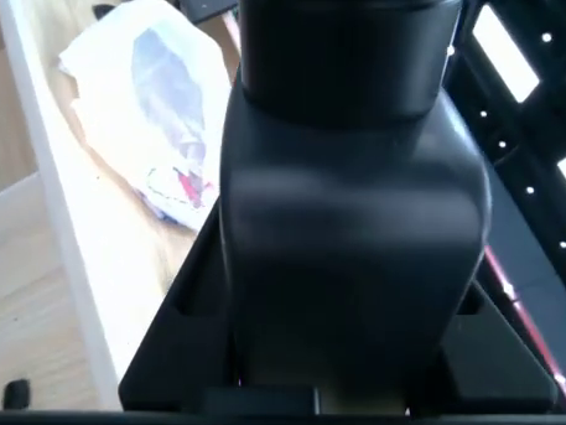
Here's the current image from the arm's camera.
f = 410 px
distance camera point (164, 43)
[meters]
Looks like 0.565m.
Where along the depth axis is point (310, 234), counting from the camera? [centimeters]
About 5.6cm from the camera.
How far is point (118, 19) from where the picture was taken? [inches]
That's 17.9in.
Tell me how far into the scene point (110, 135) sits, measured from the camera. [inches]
16.9in, roughly.
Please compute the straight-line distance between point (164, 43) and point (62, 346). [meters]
It comes to 0.421m.
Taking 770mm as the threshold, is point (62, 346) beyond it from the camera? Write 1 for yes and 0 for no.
0
